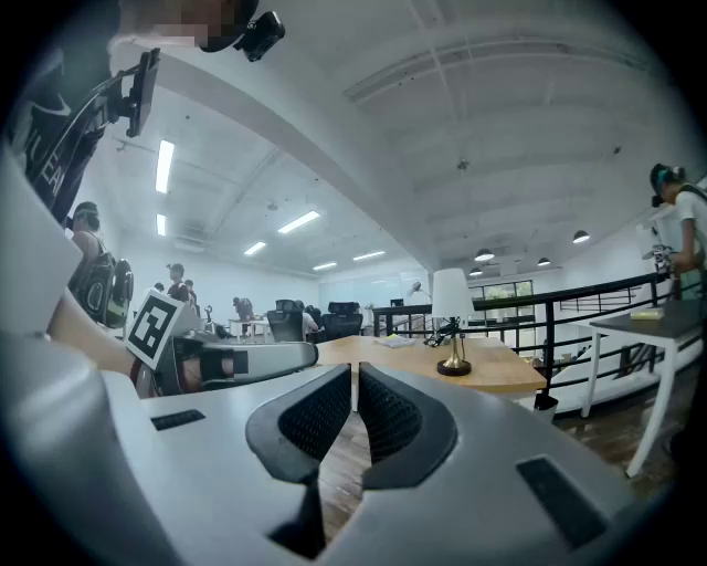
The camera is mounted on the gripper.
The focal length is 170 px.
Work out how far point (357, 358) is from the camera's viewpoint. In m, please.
Approx. 0.855 m.
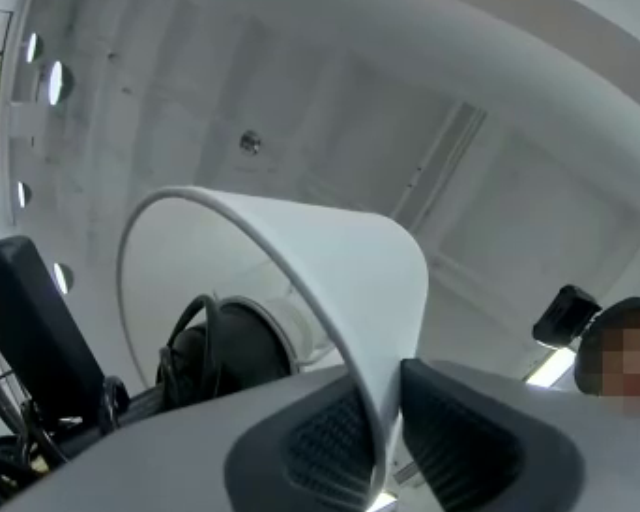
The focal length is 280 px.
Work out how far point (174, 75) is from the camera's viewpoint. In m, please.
Approx. 3.224 m.
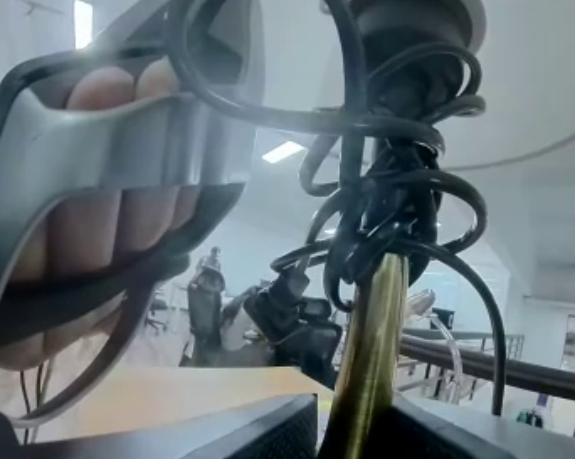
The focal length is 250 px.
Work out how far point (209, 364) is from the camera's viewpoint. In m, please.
Approx. 1.699 m.
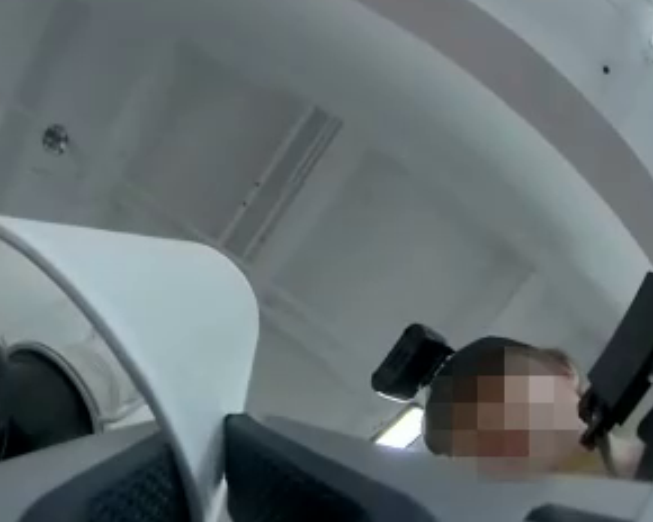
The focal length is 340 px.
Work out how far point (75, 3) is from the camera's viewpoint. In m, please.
Approx. 1.872 m.
